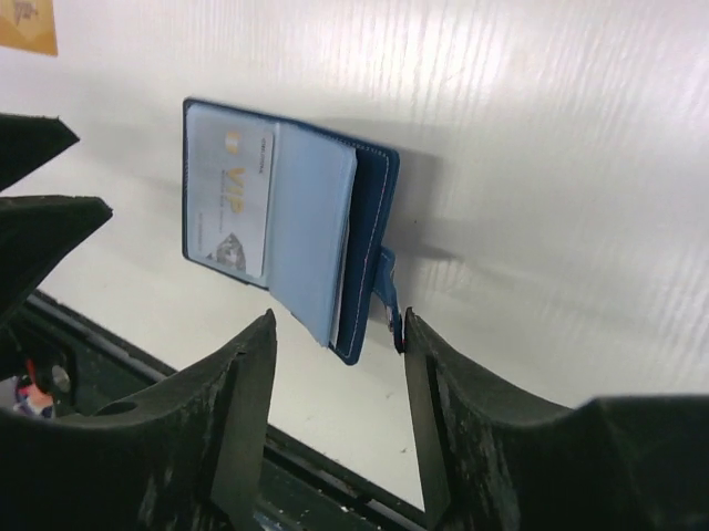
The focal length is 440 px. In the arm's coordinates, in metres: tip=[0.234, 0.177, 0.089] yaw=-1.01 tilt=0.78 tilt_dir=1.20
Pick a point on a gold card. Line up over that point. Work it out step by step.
Gold card: at (28, 30)
Going straight down, the gripper lands at: (424, 270)
Offset right in the image ~ -0.313 m
Offset up in the image ~ 0.146 m
Image right, in the arm's axes = (cos(yaw), sin(yaw)) = (cos(-1.01), sin(-1.01)) = (0.532, -0.847)
Image up, in the arm's axes = (-sin(yaw), cos(yaw)) = (0.847, 0.532)
Move = offset right * image right + offset up * image up = -0.313 * (0.532, -0.847) + 0.146 * (0.847, 0.532) = (-0.043, 0.343) m
Goal = tip + move = (0.234, 0.177) + (-0.043, 0.343) = (0.191, 0.520) m
Length of the move = sqrt((-0.043)**2 + 0.343**2) = 0.346 m
Lined up to begin with (within 0.02 m)? 0.346 >= 0.02, so no
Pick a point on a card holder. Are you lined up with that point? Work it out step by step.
Card holder: at (286, 198)
Going straight down, the gripper lands at: (424, 270)
Offset right in the image ~ -0.074 m
Offset up in the image ~ 0.033 m
Image right, in the arm's axes = (cos(yaw), sin(yaw)) = (cos(-1.01), sin(-1.01)) = (0.532, -0.847)
Image up, in the arm's axes = (-sin(yaw), cos(yaw)) = (0.847, 0.532)
Move = offset right * image right + offset up * image up = -0.074 * (0.532, -0.847) + 0.033 * (0.847, 0.532) = (-0.011, 0.080) m
Goal = tip + move = (0.234, 0.177) + (-0.011, 0.080) = (0.223, 0.257) m
Length of the move = sqrt((-0.011)**2 + 0.080**2) = 0.081 m
Lined up (within 0.02 m)? 0.081 >= 0.02, so no
